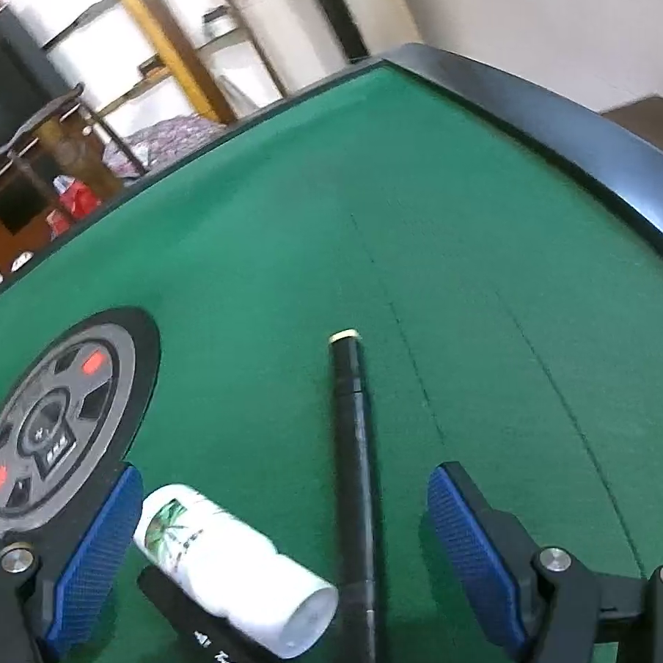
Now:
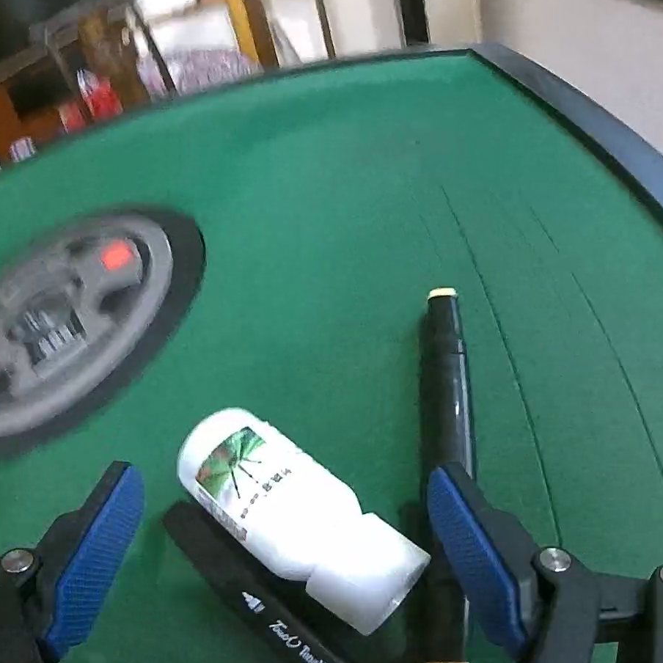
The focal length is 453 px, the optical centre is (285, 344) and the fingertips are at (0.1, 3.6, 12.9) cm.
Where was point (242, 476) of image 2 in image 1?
[170, 540]
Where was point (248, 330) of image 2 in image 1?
[199, 410]
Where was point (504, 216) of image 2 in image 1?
[414, 233]
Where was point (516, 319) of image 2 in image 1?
[426, 338]
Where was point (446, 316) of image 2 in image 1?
[345, 358]
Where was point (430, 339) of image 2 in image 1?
[335, 383]
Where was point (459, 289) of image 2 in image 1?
[366, 325]
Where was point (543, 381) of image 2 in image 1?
[453, 394]
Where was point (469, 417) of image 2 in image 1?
[367, 451]
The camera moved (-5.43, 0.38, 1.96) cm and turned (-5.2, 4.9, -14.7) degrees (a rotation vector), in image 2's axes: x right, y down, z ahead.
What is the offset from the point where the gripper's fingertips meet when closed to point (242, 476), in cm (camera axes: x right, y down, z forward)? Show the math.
Match in image 1: (170, 540)
Lens distortion: too large to triangulate
Depth: about 12.6 cm
Right of the camera: about -1.3 cm
Down from the camera: about 3.8 cm
Offset = (right, down, depth) - fingertips = (-1.3, 3.8, 12.6) - (0.1, 3.6, 12.9) = (-1.4, 0.2, -0.3) cm
Between the fingers? yes
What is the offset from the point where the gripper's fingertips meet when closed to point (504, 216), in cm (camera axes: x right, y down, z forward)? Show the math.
Match in image 1: (414, 233)
Lens distortion: too large to triangulate
Depth: about 22.4 cm
Right of the camera: about 12.2 cm
Down from the camera: about -7.1 cm
Offset = (right, down, depth) - fingertips = (12.2, -7.1, 22.4) - (0.1, 3.6, 12.9) = (12.1, -10.7, 9.5) cm
Between the fingers? no
